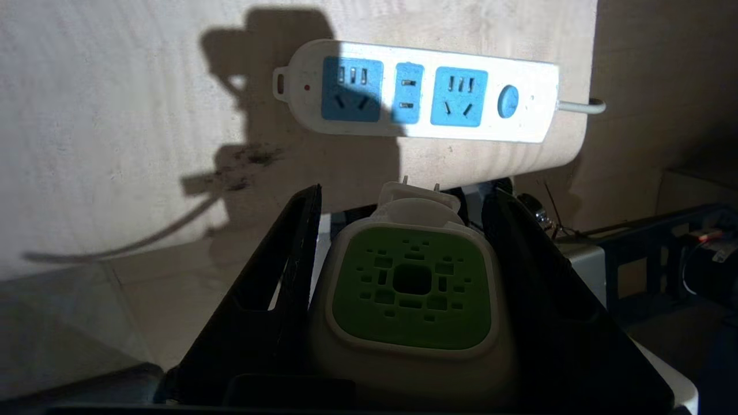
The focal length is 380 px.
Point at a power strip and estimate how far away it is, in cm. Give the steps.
Location: (519, 69)
Endpoints: (273, 81), (555, 109)
Size in pixels = sqrt((555 - 273)^2 + (109 - 81)^2) = 283 px
Physical size: about 18.5 cm
Depth = focal length * physical size / size in pixels = 380 * 18.5 / 283 = 24.8 cm
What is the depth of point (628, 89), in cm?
107.9
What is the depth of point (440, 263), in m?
0.091
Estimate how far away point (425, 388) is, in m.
0.071
